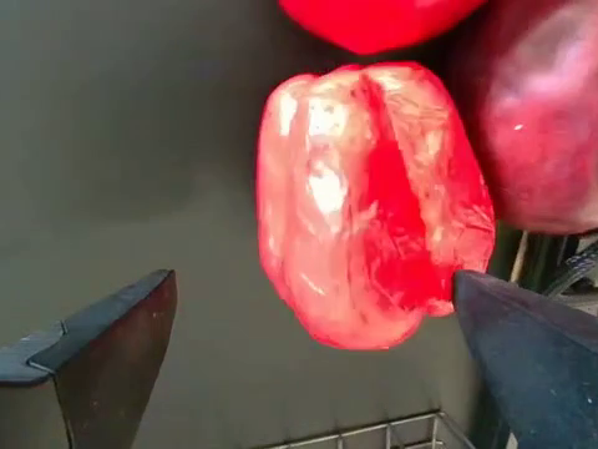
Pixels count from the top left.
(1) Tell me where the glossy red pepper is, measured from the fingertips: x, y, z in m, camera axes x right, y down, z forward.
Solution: (0.012, -0.024, 0.003)
